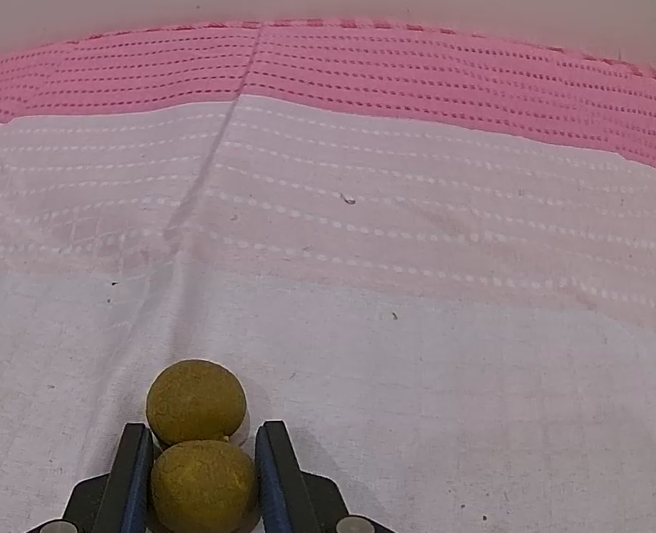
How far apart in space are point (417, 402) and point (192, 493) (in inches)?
2.77

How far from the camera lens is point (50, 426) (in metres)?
0.119

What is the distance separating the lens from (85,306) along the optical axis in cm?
15.0

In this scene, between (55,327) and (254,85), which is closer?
(55,327)

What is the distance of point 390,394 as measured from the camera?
138 millimetres

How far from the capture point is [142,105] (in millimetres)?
256

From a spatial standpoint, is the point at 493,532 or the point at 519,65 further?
the point at 519,65

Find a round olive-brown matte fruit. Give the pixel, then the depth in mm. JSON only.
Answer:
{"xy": [202, 490], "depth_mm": 91}

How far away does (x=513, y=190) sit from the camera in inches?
8.54

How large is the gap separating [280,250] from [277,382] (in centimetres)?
5.3

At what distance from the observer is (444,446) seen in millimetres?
127

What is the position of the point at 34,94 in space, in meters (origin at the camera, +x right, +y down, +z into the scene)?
(-0.188, -0.122, 0.276)

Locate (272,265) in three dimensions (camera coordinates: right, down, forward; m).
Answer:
(-0.019, 0.000, 0.168)

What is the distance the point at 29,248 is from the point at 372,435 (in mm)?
147

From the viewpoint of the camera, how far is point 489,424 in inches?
5.24

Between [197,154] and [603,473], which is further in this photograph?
[197,154]

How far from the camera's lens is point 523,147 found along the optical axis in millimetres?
247

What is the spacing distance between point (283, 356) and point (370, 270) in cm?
4.6
